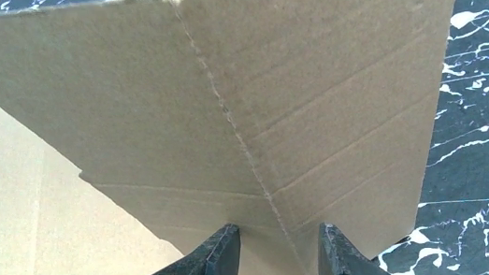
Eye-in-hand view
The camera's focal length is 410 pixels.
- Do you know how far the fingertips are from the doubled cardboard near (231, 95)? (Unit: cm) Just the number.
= 7.4
